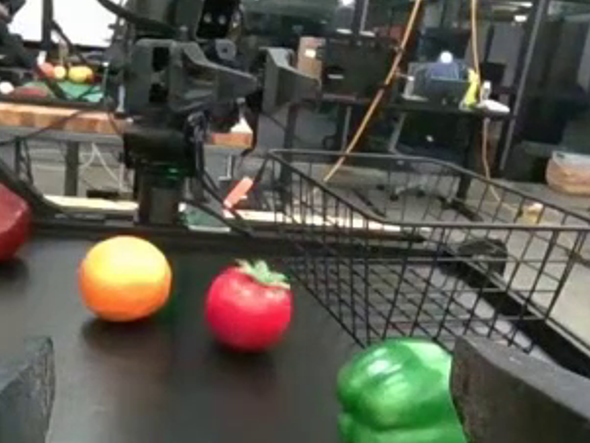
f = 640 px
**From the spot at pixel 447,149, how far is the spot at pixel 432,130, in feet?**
0.6

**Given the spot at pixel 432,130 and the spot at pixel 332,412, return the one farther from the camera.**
spot at pixel 432,130

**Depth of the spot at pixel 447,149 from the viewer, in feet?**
15.3

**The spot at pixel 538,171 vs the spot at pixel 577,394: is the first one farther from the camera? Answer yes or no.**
Yes.

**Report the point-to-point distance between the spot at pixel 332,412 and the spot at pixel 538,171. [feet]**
17.6

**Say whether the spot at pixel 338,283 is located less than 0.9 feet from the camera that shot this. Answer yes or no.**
No.

